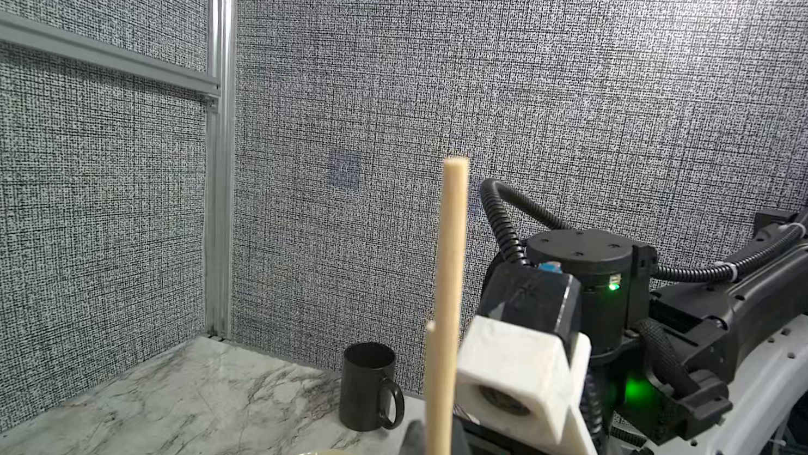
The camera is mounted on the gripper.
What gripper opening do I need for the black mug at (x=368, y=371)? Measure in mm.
83 mm
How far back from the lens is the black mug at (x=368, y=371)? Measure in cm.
Estimated at 51.0 cm.
